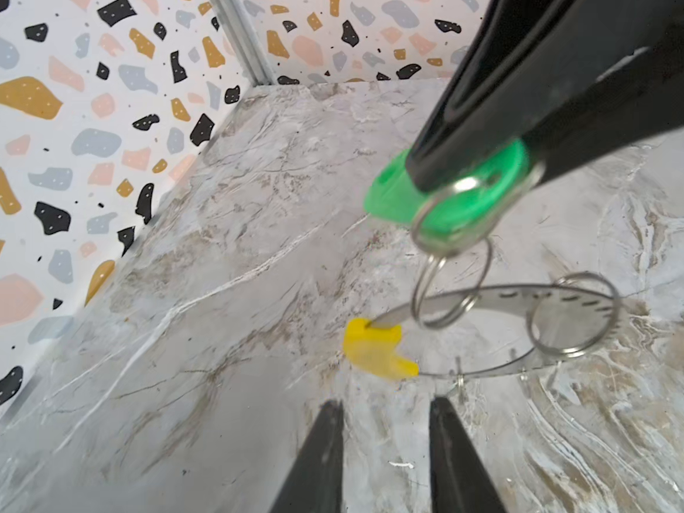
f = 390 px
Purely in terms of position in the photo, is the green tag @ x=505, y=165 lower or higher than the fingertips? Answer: higher
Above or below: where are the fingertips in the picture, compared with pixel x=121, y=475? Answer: above
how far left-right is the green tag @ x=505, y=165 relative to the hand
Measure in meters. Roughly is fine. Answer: 0.02 meters right
